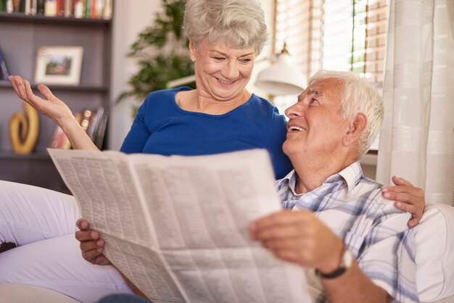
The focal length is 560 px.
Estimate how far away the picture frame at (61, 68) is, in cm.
387.9
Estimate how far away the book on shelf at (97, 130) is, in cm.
374.1
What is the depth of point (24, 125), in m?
3.732
